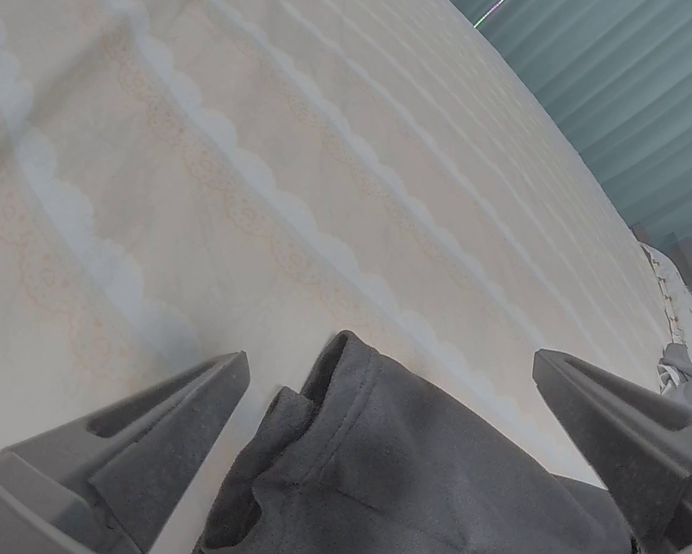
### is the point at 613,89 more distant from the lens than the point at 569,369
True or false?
True.

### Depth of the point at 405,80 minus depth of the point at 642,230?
Around -882 mm.

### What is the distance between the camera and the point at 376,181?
Around 191 mm.

